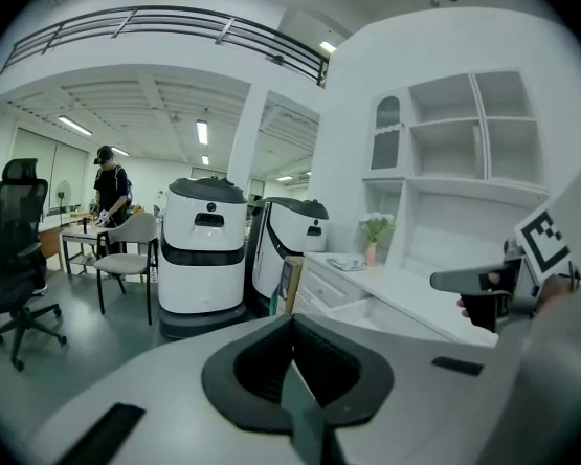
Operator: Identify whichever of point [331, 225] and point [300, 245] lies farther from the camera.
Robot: point [331, 225]
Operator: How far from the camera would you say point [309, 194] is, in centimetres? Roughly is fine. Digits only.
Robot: 197
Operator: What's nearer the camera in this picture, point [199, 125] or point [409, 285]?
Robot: point [409, 285]
